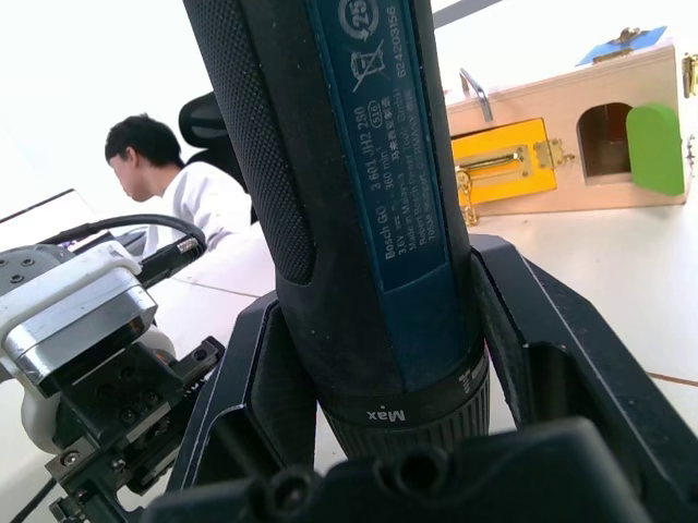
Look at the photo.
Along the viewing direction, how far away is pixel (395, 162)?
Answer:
2.5 inches
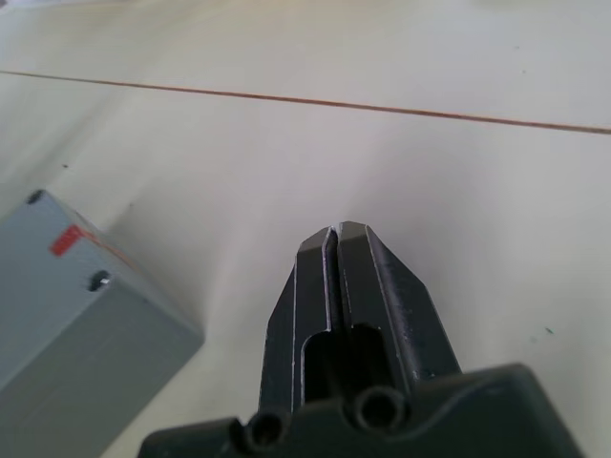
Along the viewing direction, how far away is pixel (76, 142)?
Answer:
10.0 inches
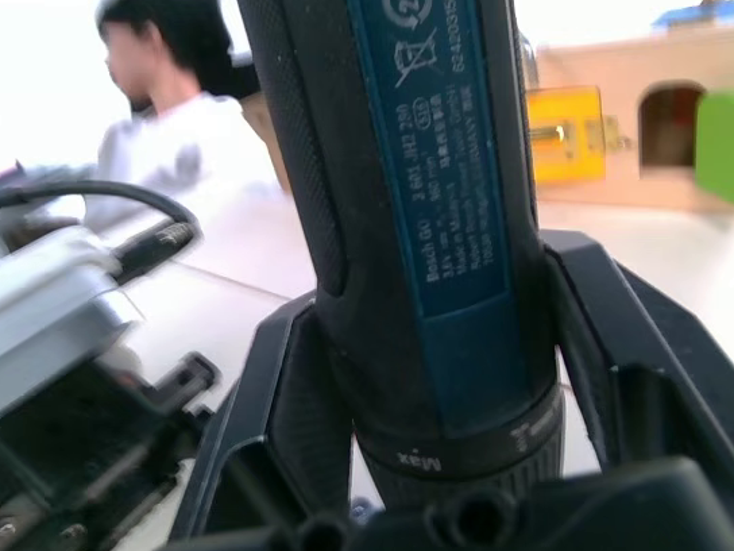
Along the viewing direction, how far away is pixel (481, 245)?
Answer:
2.7 inches
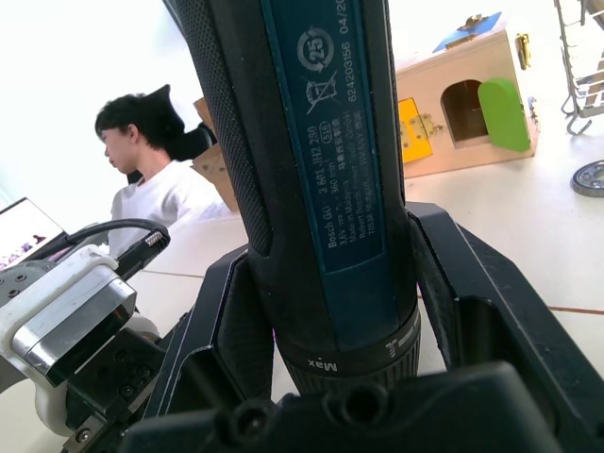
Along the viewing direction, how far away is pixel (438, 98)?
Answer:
15.1 inches
